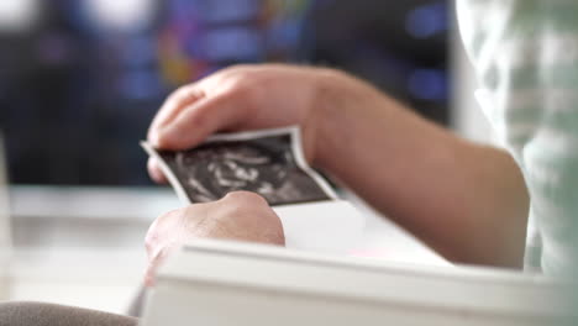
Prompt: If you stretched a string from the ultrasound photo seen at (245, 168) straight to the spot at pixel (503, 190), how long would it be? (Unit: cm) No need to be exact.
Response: I'd say 19 centimeters.

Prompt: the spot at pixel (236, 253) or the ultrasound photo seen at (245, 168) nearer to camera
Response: It's the spot at pixel (236, 253).

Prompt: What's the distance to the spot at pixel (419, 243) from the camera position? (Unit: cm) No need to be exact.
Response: That's 76 centimeters.

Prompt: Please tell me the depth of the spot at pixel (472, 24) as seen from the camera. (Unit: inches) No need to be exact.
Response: It's about 22 inches away.

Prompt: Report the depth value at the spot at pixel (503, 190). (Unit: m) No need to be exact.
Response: Looks like 0.73 meters.

